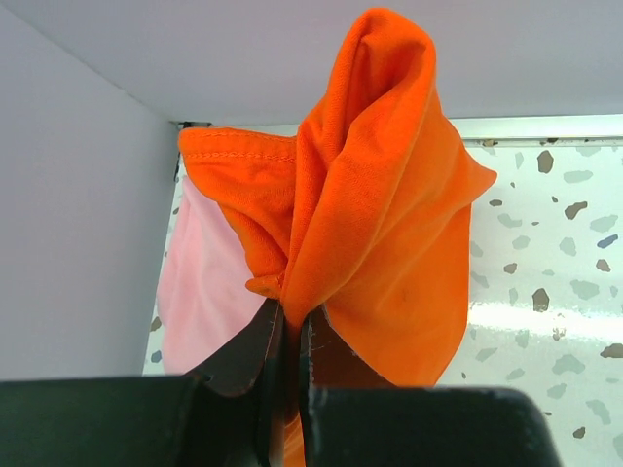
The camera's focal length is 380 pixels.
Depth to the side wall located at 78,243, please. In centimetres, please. 37.2 centimetres
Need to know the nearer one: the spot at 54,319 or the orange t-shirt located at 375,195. the orange t-shirt located at 375,195
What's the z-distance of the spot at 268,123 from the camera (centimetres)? 43.6 centimetres
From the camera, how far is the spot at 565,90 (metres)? 0.298 metres
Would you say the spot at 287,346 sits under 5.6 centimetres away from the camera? no
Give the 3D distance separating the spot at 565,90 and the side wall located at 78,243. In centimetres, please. 45.7 centimetres
